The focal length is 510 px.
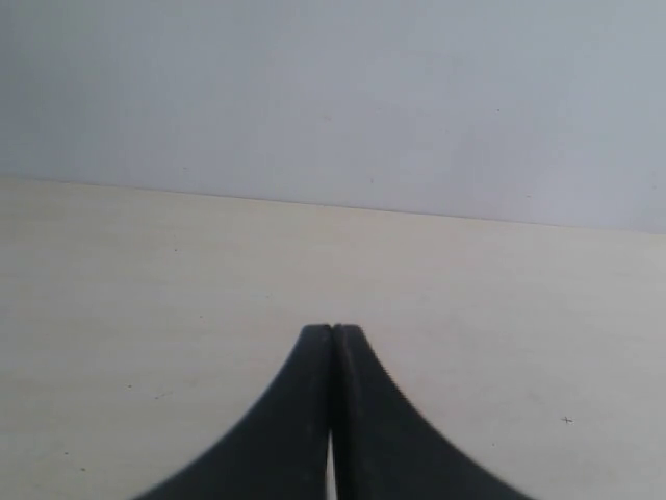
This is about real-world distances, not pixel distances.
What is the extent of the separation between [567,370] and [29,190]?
60.4 cm

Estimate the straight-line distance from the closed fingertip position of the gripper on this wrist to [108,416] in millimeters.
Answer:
275

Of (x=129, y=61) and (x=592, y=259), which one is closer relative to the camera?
(x=129, y=61)

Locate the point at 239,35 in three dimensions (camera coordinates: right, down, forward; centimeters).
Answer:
(-10.4, -21.7, 58.7)

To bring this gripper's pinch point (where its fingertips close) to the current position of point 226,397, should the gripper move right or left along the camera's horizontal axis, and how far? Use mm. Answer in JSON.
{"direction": "left", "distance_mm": 76}

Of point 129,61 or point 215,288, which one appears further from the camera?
point 129,61

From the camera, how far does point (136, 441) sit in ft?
1.055

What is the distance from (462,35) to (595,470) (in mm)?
481

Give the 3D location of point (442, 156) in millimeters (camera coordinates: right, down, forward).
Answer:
(153, -96, 703)

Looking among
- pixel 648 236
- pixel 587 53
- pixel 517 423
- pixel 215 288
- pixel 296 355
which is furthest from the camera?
pixel 648 236

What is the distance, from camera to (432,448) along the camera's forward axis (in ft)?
0.233

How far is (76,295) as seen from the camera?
441 millimetres

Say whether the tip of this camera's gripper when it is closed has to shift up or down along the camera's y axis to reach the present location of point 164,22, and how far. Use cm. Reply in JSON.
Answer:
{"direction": "up", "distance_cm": 25.7}

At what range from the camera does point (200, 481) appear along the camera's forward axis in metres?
0.060

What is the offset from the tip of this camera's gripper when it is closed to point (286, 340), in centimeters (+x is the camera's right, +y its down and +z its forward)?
(-3.9, 6.4, 31.4)

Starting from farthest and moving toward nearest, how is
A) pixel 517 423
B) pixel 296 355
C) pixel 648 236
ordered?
pixel 648 236, pixel 517 423, pixel 296 355

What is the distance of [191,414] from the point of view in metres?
0.347

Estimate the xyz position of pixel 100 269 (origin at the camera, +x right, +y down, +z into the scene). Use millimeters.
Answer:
(-216, 40, 482)

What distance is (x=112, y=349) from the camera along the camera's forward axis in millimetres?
390

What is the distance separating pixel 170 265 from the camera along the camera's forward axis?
0.507 metres

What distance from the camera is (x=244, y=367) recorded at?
395mm

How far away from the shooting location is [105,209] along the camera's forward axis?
1.936 feet

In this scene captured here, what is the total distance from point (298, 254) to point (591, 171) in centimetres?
46.8

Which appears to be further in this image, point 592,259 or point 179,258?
point 592,259

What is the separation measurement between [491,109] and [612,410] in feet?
1.308

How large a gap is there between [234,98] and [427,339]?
14.25 inches

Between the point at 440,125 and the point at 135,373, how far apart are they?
484 millimetres
